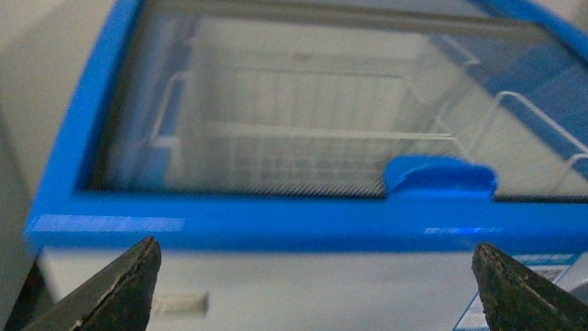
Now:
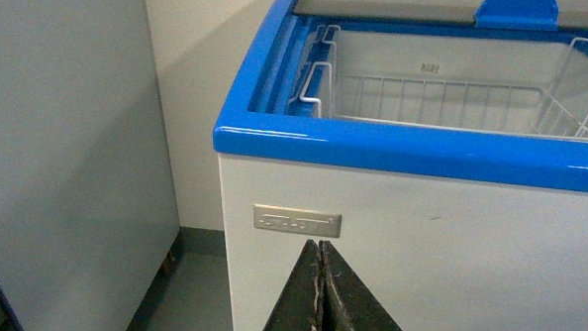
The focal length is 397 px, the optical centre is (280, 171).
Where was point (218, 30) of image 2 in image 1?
[57, 8]
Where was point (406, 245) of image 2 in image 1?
[281, 311]
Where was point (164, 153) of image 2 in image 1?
[8, 154]
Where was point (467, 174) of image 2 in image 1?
[338, 249]
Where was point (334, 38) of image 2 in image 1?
[197, 34]
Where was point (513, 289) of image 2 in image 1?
[385, 330]
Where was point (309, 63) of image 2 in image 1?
[166, 76]
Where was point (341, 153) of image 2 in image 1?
[198, 241]
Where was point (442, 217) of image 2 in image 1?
[316, 285]
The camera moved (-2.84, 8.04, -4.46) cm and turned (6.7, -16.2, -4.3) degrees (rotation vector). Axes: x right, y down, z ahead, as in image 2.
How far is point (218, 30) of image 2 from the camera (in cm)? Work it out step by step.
In image 1: (57, 8)
Lens distortion: small
Without the rotation = (57, 8) rotated by (-6.7, 16.2, 4.3) degrees = (202, 63)
Disparity in y = 63 - 30 = 33 px
Pixels from centre = 63 - 171 = -108 px
Depth = (focal length · move down - pixels from centre · move ahead) / disparity = (397 · 8.04 - (-108) · (-4.46)) / 33 = (3191.88 - 481.68) / 33 = 2710.2 / 33 = 82.1 cm
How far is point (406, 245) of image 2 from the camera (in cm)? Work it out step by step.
In image 1: (281, 311)
Lens distortion: small
Without the rotation = (281, 311) rotated by (-6.7, 16.2, 4.3) degrees = (386, 377)
Disparity in y = 377 - 245 = 132 px
Pixels from centre = 377 - 171 = 206 px
Depth = (focal length · move down - pixels from centre · move ahead) / disparity = (397 · 8.04 - 206 · (-4.46)) / 132 = (3191.88 - (-918.76)) / 132 = 4110.64 / 132 = 31.1 cm
